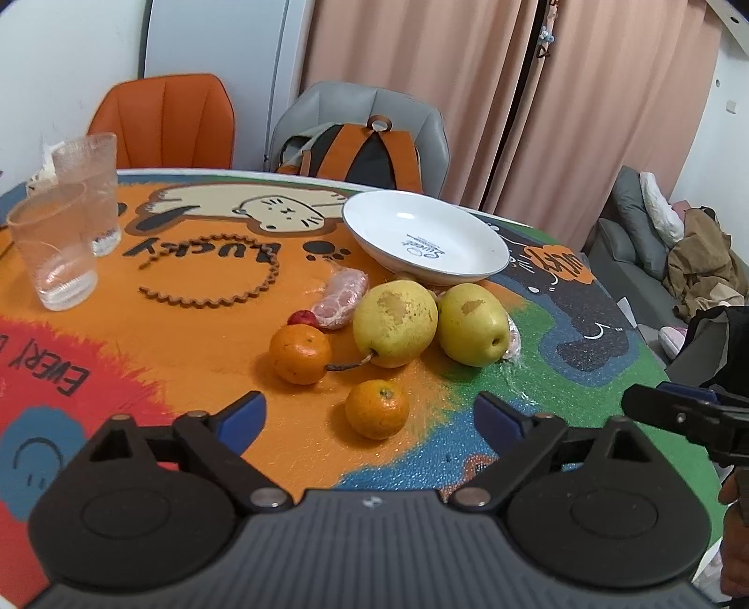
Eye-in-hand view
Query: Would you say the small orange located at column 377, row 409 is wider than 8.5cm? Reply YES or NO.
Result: NO.
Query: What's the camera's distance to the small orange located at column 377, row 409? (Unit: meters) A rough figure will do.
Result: 0.21m.
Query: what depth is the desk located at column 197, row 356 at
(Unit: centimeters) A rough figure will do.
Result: 24cm.
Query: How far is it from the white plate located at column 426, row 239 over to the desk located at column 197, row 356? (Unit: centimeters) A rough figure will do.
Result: 32cm.
